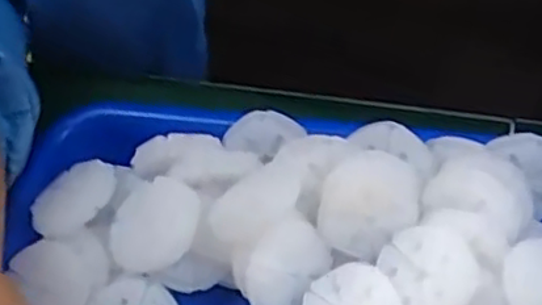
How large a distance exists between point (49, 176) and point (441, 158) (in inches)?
6.48

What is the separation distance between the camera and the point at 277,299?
0.29 m

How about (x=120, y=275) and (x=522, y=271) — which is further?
(x=120, y=275)

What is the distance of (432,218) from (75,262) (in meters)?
0.14

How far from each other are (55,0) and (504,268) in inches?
9.00

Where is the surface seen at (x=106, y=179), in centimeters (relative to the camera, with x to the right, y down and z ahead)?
(-6.7, 1.1, 31.8)

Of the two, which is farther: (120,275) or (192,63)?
(192,63)

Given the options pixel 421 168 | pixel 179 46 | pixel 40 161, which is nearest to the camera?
pixel 421 168

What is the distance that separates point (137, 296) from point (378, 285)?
3.66 inches

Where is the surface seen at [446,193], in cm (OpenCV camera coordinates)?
(6.7, 1.6, 29.4)

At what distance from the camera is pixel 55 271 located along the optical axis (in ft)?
0.98

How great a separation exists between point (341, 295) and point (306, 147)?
60 mm

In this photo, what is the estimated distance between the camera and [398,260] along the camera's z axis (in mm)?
285

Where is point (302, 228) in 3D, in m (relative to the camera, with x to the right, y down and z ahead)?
(0.012, 0.029, 0.295)

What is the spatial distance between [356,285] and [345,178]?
0.04 m

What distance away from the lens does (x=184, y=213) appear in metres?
0.30

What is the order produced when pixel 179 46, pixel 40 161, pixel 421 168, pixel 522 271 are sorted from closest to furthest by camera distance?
pixel 522 271
pixel 421 168
pixel 40 161
pixel 179 46

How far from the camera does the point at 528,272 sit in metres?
0.28

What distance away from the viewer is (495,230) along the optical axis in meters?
0.28

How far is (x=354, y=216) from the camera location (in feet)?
0.96

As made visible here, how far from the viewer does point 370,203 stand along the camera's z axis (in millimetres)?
293

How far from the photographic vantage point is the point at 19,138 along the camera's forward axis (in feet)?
1.06
